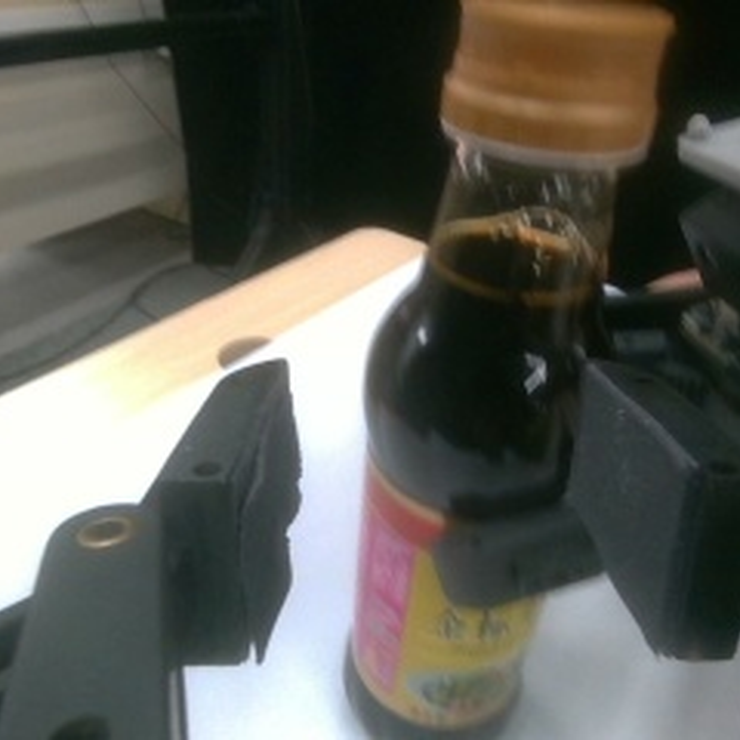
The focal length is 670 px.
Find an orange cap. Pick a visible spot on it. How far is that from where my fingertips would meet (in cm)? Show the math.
Where the fingertips would meet: pixel (430, 408), depth ≈ 11.2 cm
Orange cap: pixel (550, 84), depth ≈ 11.6 cm
Forward = object depth - fingertip depth = 11.6 - 11.2 = 0.4 cm
Right of the fingertips ≈ 2.1 cm
Down from the fingertips ≈ -5.6 cm
Total distance = √(forward² + right² + down²) = √(0.4² + 2.1² + (-5.6)²) = 6.0 cm
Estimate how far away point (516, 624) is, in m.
0.189
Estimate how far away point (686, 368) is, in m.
0.192
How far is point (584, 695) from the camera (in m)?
0.264
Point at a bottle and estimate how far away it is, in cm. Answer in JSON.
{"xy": [491, 331], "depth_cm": 14.3}
